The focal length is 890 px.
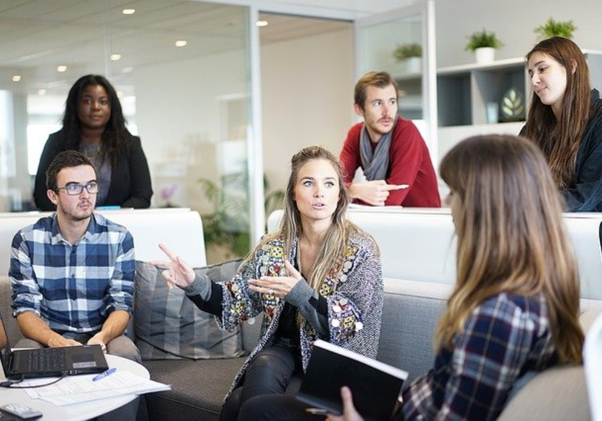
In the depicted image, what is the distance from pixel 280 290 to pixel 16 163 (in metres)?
3.36

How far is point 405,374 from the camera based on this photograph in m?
1.80

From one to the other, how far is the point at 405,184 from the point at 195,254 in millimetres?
974

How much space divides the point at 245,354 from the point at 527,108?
11.3 ft

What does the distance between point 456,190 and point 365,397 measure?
1.60 feet

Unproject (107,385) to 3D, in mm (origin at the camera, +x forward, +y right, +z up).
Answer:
(2227, -485, -438)

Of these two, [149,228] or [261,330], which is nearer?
[261,330]

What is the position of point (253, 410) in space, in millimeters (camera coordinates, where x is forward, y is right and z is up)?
(2139, -115, -482)

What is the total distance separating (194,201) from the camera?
6043 millimetres

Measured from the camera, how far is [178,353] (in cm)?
345

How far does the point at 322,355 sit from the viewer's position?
193 cm

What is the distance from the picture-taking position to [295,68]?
899 centimetres

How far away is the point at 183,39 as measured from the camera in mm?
5953

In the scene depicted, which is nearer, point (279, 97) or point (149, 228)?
point (149, 228)

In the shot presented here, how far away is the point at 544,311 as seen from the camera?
61.6 inches

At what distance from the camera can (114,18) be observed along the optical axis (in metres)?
5.68

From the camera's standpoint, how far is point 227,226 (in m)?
6.25

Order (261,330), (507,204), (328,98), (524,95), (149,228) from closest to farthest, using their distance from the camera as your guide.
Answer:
(507,204) → (261,330) → (149,228) → (524,95) → (328,98)

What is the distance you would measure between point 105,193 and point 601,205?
2490 mm

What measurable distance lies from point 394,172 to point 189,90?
2.51m

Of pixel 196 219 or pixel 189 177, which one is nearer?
pixel 196 219

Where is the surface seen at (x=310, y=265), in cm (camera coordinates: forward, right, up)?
(280, 3, -17)

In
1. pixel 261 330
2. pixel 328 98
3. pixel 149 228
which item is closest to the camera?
pixel 261 330
